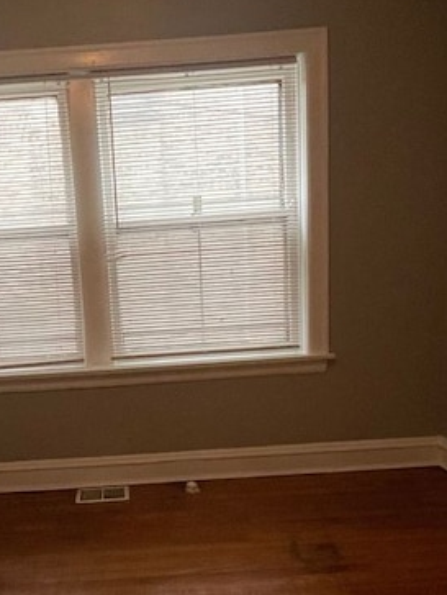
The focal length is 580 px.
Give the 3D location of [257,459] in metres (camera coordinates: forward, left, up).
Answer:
(3.25, -0.17, -0.92)

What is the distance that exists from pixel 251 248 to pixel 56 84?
1314mm

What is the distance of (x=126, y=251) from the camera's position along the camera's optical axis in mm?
3091

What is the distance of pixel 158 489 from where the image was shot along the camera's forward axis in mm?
3045

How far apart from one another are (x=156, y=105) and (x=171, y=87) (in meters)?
0.11

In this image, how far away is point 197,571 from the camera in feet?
7.37

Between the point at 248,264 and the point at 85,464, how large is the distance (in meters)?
1.41

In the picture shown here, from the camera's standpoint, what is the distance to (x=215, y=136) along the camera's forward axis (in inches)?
124

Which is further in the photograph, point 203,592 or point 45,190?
point 45,190

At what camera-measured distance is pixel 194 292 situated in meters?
3.18

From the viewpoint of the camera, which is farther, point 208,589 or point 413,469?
point 413,469

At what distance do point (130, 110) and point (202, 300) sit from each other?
105cm

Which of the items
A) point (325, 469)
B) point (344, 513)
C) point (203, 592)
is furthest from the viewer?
point (325, 469)

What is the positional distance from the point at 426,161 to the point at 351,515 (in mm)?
1839

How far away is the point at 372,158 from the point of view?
3.28m

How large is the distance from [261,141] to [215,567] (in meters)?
2.11

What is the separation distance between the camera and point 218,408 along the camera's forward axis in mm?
3200

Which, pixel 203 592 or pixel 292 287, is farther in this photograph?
pixel 292 287

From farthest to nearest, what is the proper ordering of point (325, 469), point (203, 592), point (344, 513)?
1. point (325, 469)
2. point (344, 513)
3. point (203, 592)

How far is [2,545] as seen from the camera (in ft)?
7.91

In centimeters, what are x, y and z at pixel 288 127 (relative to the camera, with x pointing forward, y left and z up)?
(323, -29, 85)

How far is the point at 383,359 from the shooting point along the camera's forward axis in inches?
132

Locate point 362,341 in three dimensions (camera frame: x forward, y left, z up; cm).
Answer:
(333, -71, -27)
